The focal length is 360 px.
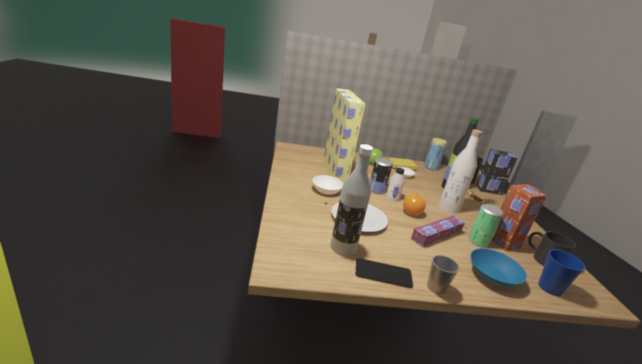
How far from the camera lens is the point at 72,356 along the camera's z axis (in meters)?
1.390

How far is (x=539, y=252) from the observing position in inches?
42.89

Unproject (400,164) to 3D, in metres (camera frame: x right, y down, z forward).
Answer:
(0.353, -0.075, 1.580)

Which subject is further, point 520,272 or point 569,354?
point 569,354

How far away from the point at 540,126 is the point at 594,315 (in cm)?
179.2

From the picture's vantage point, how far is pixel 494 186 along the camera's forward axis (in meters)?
1.503

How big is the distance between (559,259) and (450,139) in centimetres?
84.3

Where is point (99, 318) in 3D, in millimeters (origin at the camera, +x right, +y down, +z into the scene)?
(-964, 595, 1557)

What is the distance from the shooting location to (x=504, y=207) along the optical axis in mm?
1117

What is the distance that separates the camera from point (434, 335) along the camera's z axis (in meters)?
1.780

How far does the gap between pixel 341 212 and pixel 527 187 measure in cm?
60.9

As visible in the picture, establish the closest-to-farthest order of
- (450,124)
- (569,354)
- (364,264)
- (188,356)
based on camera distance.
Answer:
(364,264), (188,356), (450,124), (569,354)

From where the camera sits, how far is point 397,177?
1.265 metres

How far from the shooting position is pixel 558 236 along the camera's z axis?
1.103 m

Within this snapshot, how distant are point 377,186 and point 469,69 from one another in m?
0.724

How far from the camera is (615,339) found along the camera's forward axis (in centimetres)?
196.6

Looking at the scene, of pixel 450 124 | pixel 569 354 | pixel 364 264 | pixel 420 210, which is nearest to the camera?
pixel 364 264

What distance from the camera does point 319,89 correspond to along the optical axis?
1583 mm

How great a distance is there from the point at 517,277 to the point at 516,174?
5.926 feet

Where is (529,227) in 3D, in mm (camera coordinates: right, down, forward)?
(649, 143, 1113)

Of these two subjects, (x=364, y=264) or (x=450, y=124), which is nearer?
(x=364, y=264)

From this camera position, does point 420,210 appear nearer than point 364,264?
No

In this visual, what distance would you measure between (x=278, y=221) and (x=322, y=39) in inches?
32.99
